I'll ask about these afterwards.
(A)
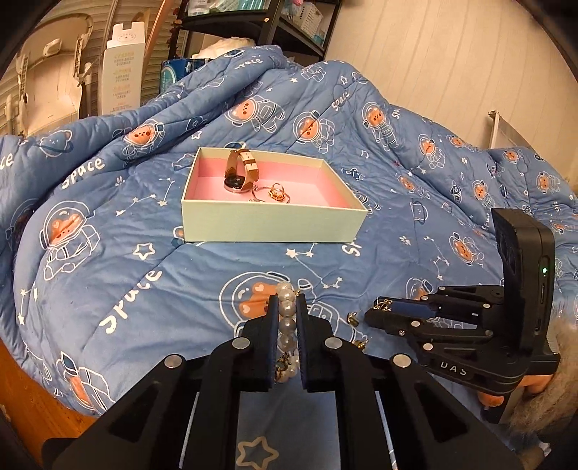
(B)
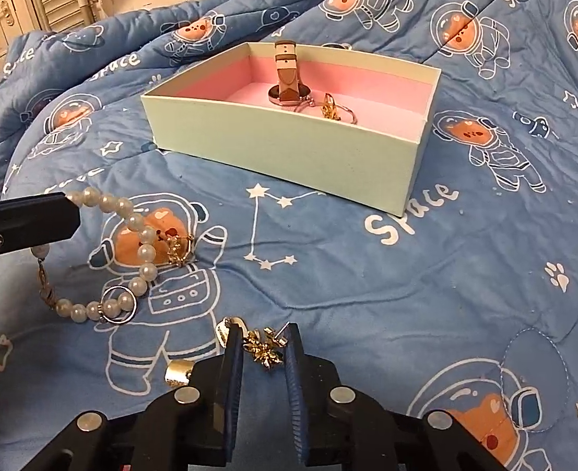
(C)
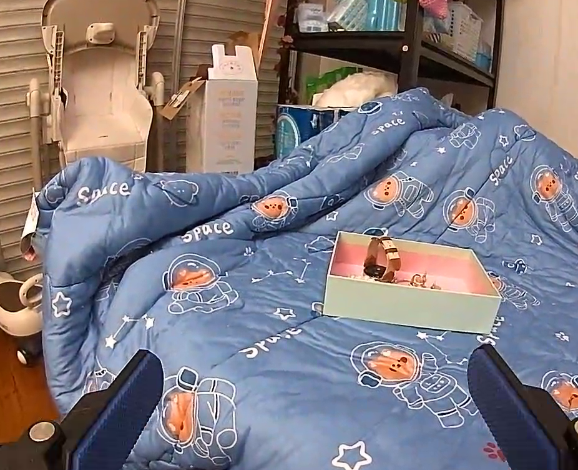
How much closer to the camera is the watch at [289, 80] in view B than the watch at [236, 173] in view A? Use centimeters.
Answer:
7.9 cm
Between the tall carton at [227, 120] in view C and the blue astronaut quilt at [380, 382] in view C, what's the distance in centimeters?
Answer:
64.3 cm
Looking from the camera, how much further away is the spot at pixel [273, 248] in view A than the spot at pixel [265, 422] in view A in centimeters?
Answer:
12.6 cm
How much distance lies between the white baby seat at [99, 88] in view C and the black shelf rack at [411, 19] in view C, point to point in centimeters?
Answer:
115.0 cm
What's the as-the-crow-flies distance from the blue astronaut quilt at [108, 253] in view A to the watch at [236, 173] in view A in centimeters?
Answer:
22.2 cm
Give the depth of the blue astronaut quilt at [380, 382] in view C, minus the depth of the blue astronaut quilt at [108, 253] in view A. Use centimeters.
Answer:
15.4 cm
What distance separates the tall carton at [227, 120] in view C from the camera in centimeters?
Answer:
78.9 cm
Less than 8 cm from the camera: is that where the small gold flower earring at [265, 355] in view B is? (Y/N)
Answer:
N
